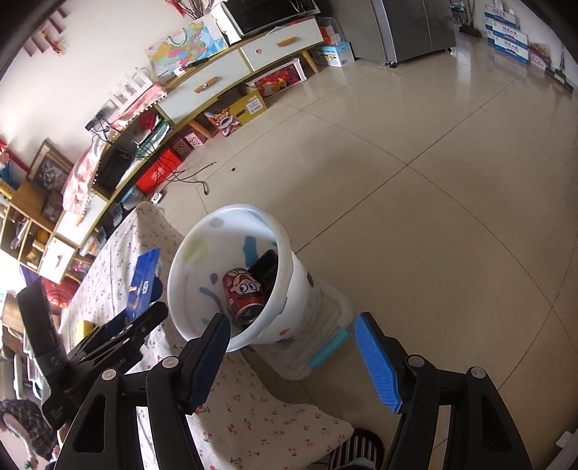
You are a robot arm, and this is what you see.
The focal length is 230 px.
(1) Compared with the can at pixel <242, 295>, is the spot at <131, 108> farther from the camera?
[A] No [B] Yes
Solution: B
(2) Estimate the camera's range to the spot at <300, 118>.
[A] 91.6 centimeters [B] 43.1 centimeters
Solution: A
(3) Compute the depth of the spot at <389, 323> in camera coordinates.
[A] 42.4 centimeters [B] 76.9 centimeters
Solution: A
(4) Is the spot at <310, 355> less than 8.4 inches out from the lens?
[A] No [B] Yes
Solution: A
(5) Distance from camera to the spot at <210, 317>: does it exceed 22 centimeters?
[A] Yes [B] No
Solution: A
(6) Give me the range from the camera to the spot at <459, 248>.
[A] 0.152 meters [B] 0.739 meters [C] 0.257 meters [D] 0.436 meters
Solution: D
